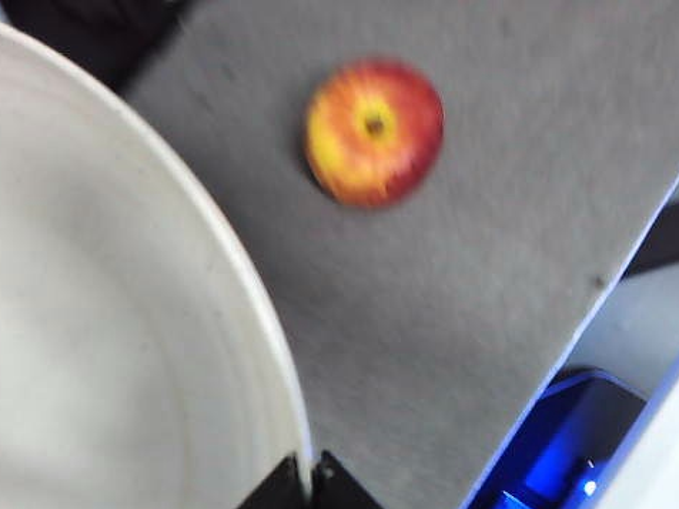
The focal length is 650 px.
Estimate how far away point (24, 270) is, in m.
0.168
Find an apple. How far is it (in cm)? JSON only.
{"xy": [375, 114], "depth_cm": 32.9}
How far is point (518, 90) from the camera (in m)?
0.372
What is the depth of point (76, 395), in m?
0.173
